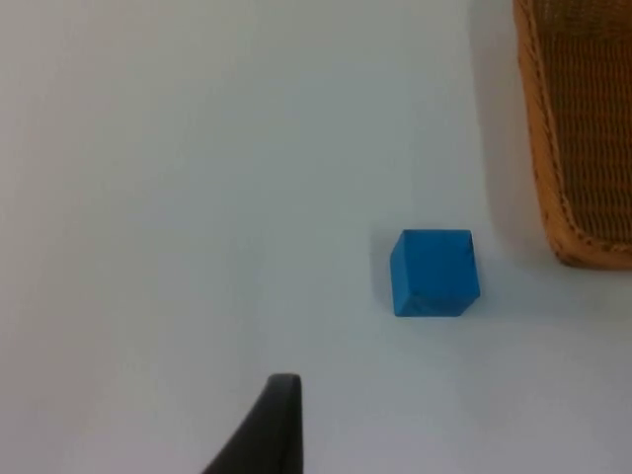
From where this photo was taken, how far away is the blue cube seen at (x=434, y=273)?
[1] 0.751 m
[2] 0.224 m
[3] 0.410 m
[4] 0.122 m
[3] 0.410 m
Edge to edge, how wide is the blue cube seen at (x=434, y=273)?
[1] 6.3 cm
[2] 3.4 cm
[1] 6.3 cm
